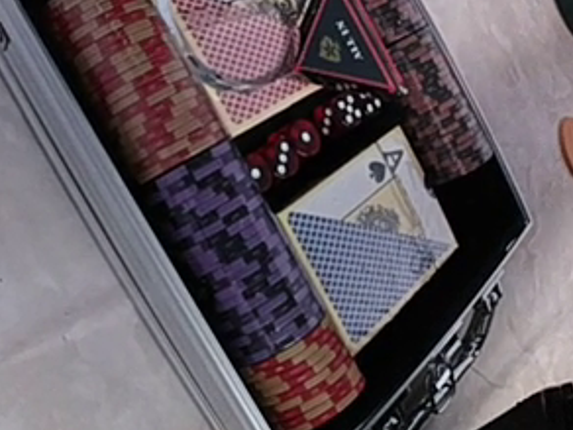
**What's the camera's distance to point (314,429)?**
Roughly 24.1 cm from the viewpoint.

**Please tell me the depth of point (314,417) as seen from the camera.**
Estimated at 23.0 cm.

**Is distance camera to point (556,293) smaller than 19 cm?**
No.

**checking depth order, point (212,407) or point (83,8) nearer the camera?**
point (83,8)

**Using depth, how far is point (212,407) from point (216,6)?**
It comes to 14.8 cm.

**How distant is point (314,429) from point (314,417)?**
approx 1.4 cm

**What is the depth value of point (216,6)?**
Depth: 25.4 cm.

